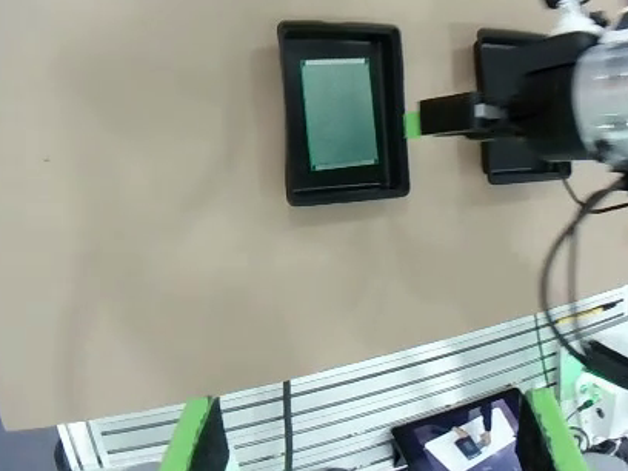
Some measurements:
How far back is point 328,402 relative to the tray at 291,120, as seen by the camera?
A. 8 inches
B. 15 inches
A. 8 inches
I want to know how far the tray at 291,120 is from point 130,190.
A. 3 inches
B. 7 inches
B. 7 inches
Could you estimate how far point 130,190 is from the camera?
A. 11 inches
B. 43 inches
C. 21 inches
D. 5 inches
C. 21 inches
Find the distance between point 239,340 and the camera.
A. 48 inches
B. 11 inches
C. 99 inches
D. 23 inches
D. 23 inches
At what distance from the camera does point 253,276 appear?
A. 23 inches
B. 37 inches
A. 23 inches
